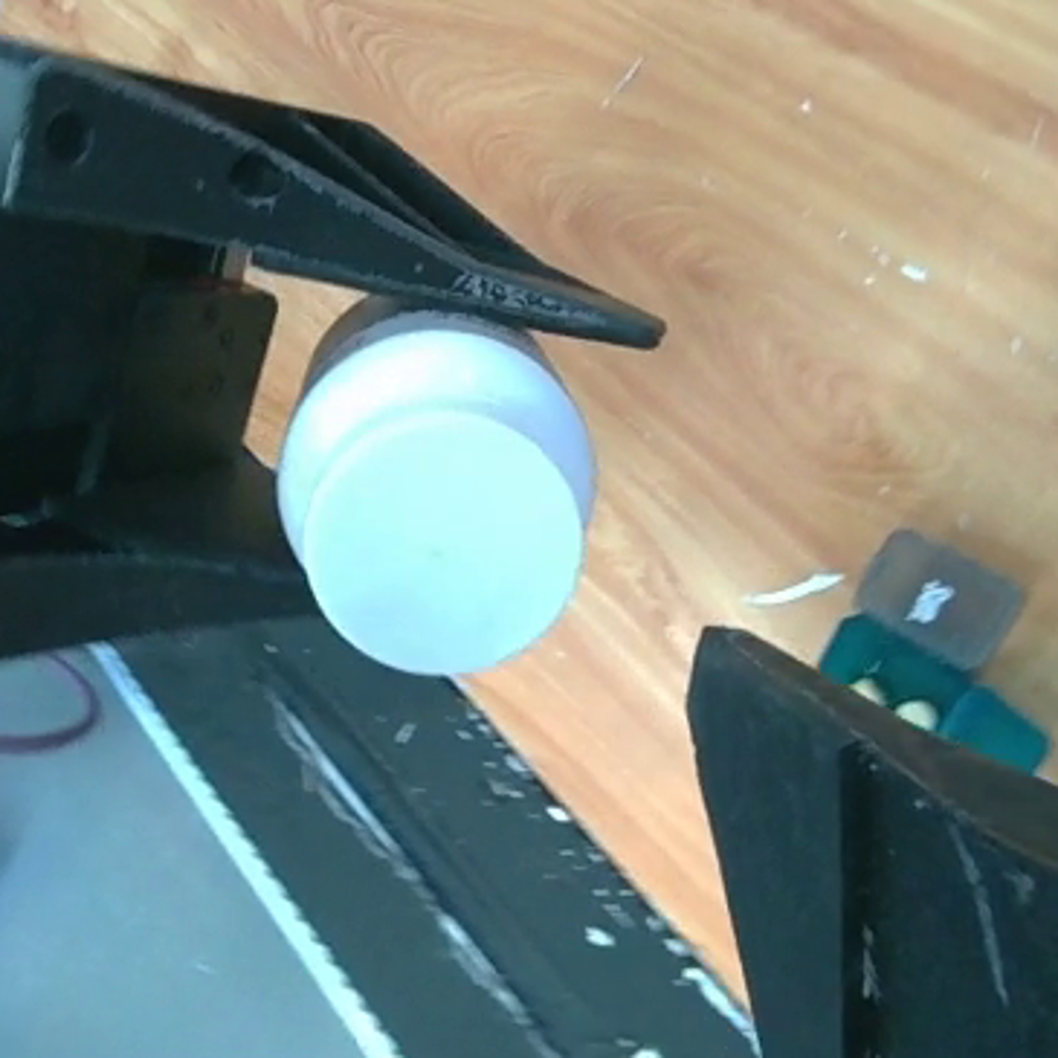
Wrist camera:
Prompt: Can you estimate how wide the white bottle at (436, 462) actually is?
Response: 4.7 cm

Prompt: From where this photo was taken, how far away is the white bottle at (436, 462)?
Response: 16.9 cm

